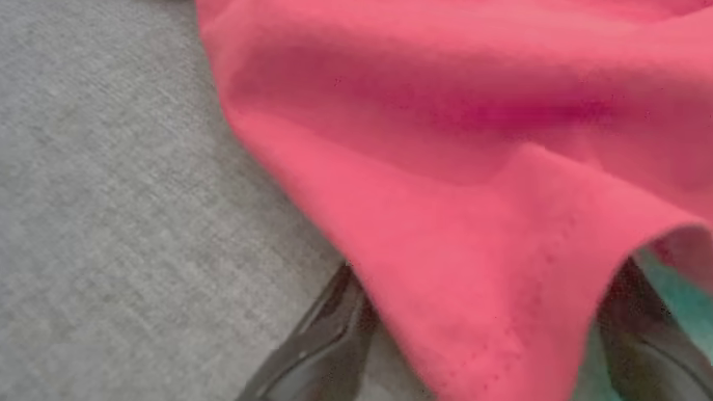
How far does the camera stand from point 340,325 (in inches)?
3.51

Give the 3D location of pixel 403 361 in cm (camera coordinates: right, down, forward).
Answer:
(0.9, 3.0, 9.5)

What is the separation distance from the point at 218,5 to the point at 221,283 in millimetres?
68

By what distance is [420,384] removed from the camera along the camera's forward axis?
0.092m

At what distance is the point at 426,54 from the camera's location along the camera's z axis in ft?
0.352

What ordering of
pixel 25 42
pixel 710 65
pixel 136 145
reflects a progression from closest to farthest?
pixel 710 65 → pixel 136 145 → pixel 25 42

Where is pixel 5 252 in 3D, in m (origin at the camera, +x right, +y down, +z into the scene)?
(-0.067, 0.010, 0.116)

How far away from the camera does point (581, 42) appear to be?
10.2 cm

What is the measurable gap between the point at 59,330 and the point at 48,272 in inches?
0.53

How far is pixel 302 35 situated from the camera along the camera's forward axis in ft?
0.370

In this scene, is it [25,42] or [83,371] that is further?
[25,42]

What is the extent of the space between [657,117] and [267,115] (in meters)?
0.085

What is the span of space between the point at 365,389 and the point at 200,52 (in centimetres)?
10.6

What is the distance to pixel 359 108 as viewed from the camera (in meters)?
0.115

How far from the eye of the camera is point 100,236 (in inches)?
4.57

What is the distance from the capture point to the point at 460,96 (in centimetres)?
10.9

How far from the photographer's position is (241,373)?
9.5 cm

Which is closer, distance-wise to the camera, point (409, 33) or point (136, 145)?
point (409, 33)

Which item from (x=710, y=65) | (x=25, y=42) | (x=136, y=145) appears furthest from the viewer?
(x=25, y=42)

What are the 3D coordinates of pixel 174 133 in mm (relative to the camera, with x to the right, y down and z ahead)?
(-42, -16, 134)

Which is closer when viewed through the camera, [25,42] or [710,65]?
[710,65]

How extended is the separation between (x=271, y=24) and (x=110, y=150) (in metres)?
0.048
